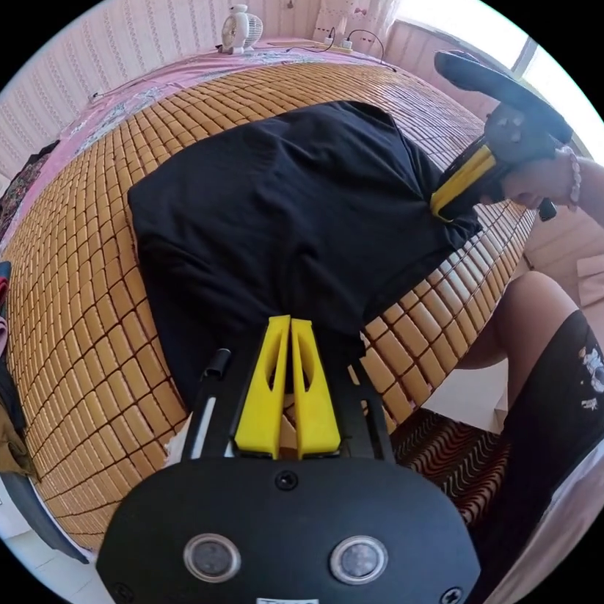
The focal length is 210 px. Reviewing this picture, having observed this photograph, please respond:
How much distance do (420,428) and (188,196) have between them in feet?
1.988

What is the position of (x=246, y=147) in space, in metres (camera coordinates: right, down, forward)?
(-0.062, -0.183, 0.198)

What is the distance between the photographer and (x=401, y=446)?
0.374 meters

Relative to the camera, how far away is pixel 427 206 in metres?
0.205

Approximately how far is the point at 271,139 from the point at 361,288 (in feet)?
0.677

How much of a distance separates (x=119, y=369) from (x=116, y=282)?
9.5 cm

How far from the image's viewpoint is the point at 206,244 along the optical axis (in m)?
0.166

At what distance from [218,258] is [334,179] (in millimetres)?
146

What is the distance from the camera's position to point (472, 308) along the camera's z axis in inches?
7.67

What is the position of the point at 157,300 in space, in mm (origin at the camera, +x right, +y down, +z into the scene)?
(-135, -4, 164)

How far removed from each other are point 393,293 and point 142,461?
300mm

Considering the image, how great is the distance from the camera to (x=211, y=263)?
0.164 m

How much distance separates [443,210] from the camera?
200mm

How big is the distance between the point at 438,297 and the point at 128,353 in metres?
0.324

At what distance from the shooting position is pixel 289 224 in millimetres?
178

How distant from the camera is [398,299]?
0.607ft

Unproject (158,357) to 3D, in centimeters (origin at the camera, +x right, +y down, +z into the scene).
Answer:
(-13.1, 4.8, 15.6)

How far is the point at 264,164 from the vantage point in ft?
0.627
